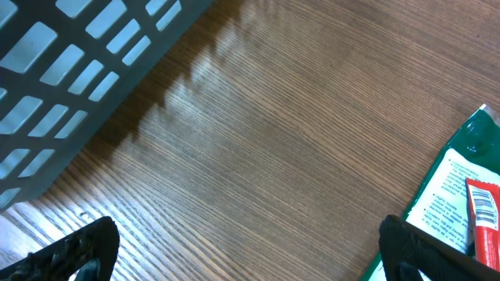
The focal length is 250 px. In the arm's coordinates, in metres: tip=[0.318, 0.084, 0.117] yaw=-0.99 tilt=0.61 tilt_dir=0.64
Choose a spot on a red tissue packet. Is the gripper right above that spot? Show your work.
Red tissue packet: at (483, 191)
Going straight down, the gripper lands at: (255, 202)
Offset right in the image ≈ 0.182 m
Offset up in the image ≈ 0.012 m
Image right, in the arm's axes = (cos(yaw), sin(yaw)) = (cos(-0.99), sin(-0.99)) = (0.549, -0.836)
Image up, in the arm's axes = (-sin(yaw), cos(yaw)) = (0.836, 0.549)
Move = offset right × image right + offset up × image up = 0.182 × (0.549, -0.836) + 0.012 × (0.836, 0.549) = (0.110, -0.146) m
Target = tip + move = (0.318, 0.084) + (0.110, -0.146) = (0.428, -0.062) m
Length of the move = √(0.110² + (-0.146)²) = 0.183 m
Lined up (within 0.02 m)? 0.183 ≥ 0.02, so no
